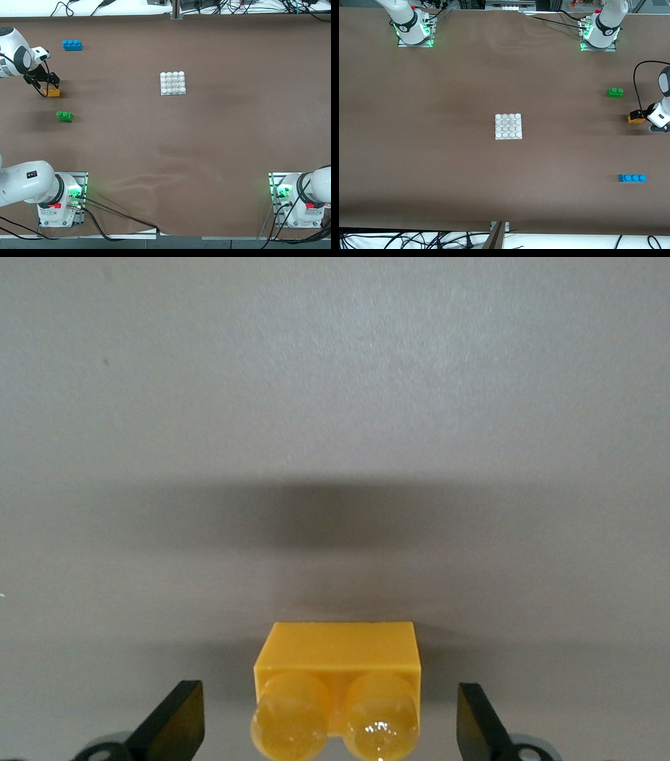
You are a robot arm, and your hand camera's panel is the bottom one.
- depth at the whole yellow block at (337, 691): 15.8 centimeters
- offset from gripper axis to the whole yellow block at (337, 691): right: 0.2 centimeters; up: 0.4 centimeters
